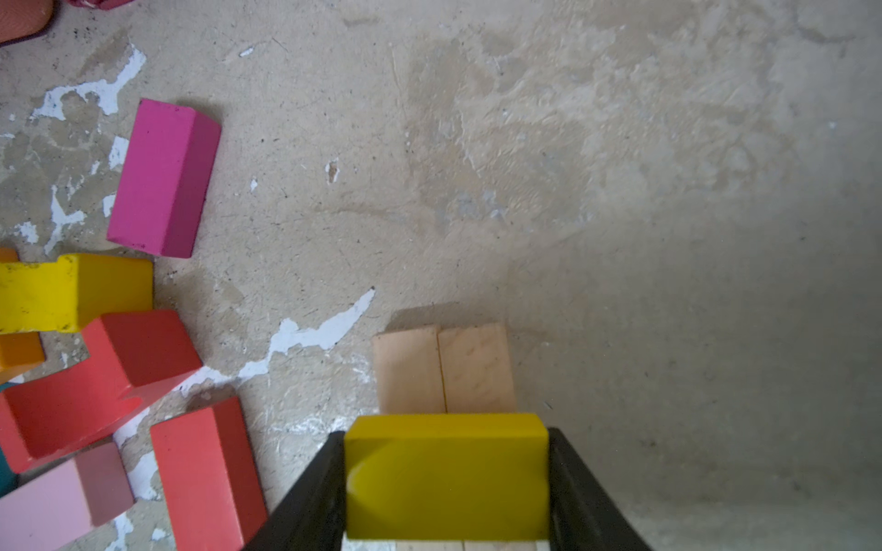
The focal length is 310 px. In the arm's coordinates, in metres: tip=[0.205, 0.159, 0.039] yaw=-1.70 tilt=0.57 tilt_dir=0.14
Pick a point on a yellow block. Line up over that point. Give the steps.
Yellow block: at (445, 475)
Spot straight below the gripper: (436, 451)
Gap right in the picture ≈ 0.003 m
Gap up in the picture ≈ -0.003 m
Picture right, in the arm's axes = (cos(yaw), sin(yaw)) = (cos(-1.70), sin(-1.70)) = (-0.129, -0.992)
Picture up, in the arm's axes = (-sin(yaw), cos(yaw)) = (0.992, -0.129)
Move = gap right * picture right + gap up * picture up = 0.003 * (-0.129, -0.992) + (-0.003) * (0.992, -0.129) = (-0.003, -0.003) m
Target = tip + move = (0.205, 0.159) + (-0.003, -0.003) = (0.202, 0.156) m
Length of the move = sqrt((-0.003)^2 + (-0.003)^2) = 0.004 m
Lined up already (within 0.02 m)? 0.004 < 0.02, so yes
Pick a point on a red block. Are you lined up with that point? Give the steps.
Red block: at (200, 442)
Spot straight below the gripper: (436, 451)
Gap right in the picture ≈ -0.098 m
Gap up in the picture ≈ -0.011 m (as if seen from straight overhead; perspective puts the point's pixel above the landing spot)
Picture right, in the arm's axes = (cos(yaw), sin(yaw)) = (cos(-1.70), sin(-1.70)) = (-0.129, -0.992)
Picture up, in the arm's axes = (-sin(yaw), cos(yaw)) = (0.992, -0.129)
Move = gap right * picture right + gap up * picture up = -0.098 * (-0.129, -0.992) + (-0.011) * (0.992, -0.129) = (0.002, 0.099) m
Target = tip + move = (0.205, 0.159) + (0.002, 0.099) = (0.207, 0.258) m
Length of the move = sqrt(0.002^2 + 0.099^2) = 0.099 m
Lined up (within 0.02 m)? 0.099 >= 0.02, so no
